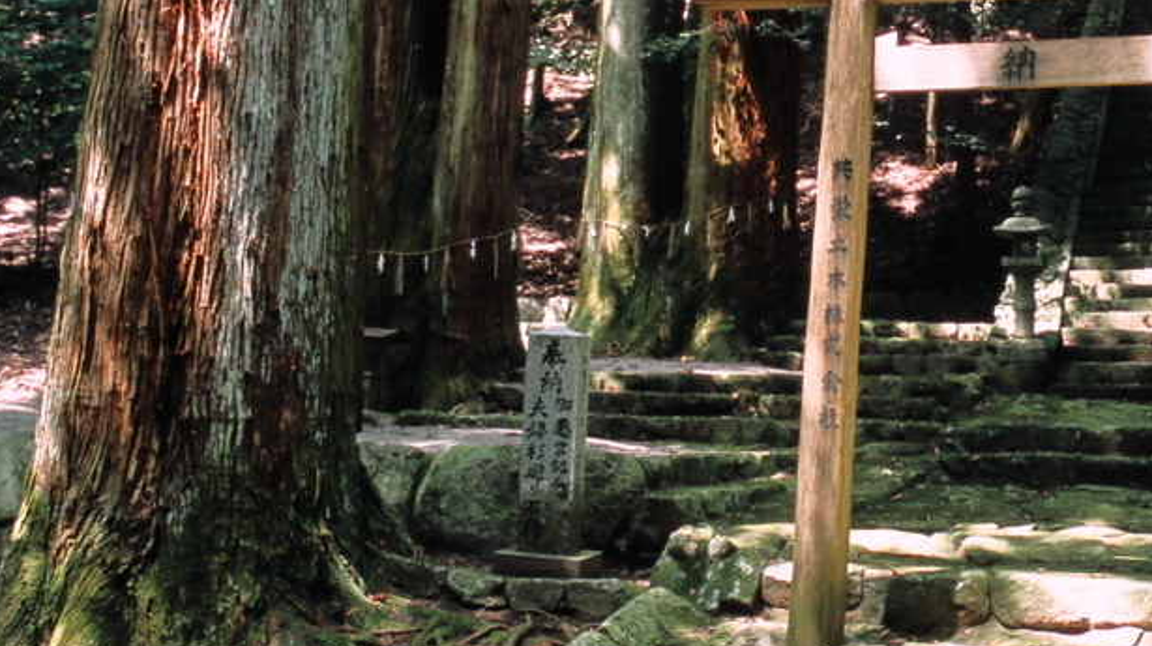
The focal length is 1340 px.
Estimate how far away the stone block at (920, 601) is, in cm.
537.1
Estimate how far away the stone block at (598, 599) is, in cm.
589.5
